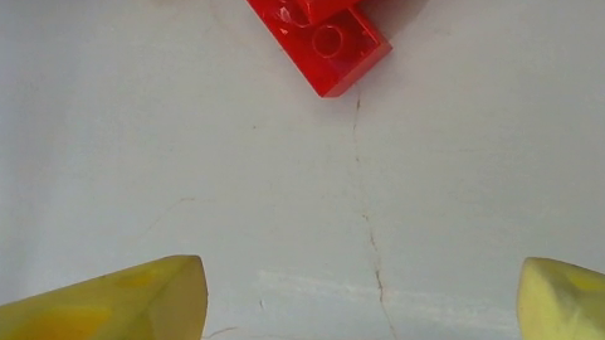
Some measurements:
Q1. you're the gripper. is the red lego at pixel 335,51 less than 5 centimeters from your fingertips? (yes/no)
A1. No

